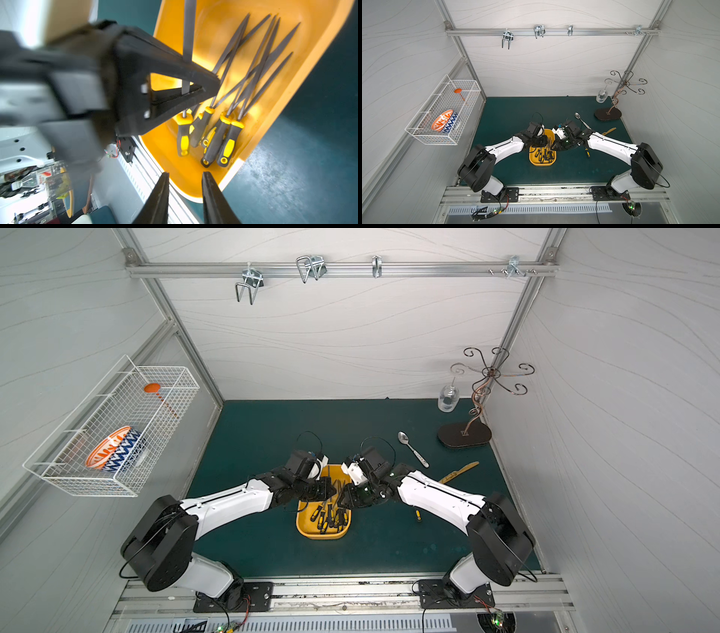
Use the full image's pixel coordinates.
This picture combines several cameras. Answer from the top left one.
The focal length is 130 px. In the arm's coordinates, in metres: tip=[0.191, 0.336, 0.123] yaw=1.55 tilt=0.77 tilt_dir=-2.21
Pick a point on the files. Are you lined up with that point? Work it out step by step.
Files: at (213, 141)
Where the gripper would land if it went straight down: (224, 147)
Error right in the image ≈ -0.015 m
Error up in the image ≈ 0.006 m
Image right, in the arm's axes = (cos(yaw), sin(yaw)) = (cos(1.55), sin(1.55)) = (0.021, 1.000)
Image up, in the arm's axes = (-sin(yaw), cos(yaw)) = (-1.000, 0.021)
Move = error right · image right + error up · image up = -0.015 · (0.021, 1.000) + 0.006 · (-1.000, 0.021) = (-0.006, -0.015) m
Target = tip + move = (0.191, 0.336) + (-0.006, -0.015) = (0.185, 0.321) m
Distance to move = √((-0.006)² + (-0.015)²) = 0.016 m
Lined up (within 0.02 m)? 0.016 < 0.02, so yes
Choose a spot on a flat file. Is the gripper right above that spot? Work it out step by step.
Flat file: at (187, 29)
Where the gripper would land if it went straight down: (224, 147)
Error right in the image ≈ 0.011 m (as if seen from straight overhead; perspective puts the point's pixel left of the landing spot)
Error up in the image ≈ 0.098 m
Image right, in the arm's axes = (cos(yaw), sin(yaw)) = (cos(1.55), sin(1.55)) = (0.021, 1.000)
Image up, in the arm's axes = (-sin(yaw), cos(yaw)) = (-1.000, 0.021)
Move = error right · image right + error up · image up = 0.011 · (0.021, 1.000) + 0.098 · (-1.000, 0.021) = (-0.098, 0.013) m
Target = tip + move = (0.191, 0.336) + (-0.098, 0.013) = (0.093, 0.349) m
Distance to move = √((-0.098)² + 0.013²) = 0.099 m
Lined up (within 0.02 m)? 0.099 ≥ 0.02, so no
